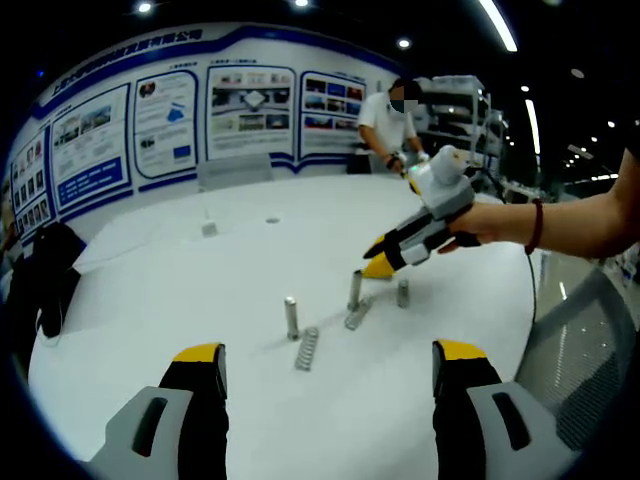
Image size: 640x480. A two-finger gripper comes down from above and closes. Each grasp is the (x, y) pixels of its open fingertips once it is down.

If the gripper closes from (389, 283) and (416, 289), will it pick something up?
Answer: Yes

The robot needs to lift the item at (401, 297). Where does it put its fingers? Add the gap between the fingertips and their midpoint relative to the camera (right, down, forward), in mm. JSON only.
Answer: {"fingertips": [[390, 292], [414, 296]], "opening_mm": 38, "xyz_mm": [117, 74, 300]}

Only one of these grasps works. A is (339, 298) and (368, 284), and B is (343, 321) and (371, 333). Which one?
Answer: A

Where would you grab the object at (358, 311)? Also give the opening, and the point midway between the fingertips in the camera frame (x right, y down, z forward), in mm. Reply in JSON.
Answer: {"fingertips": [[343, 302], [373, 288]], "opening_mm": 49, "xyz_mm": [43, 63, 261]}

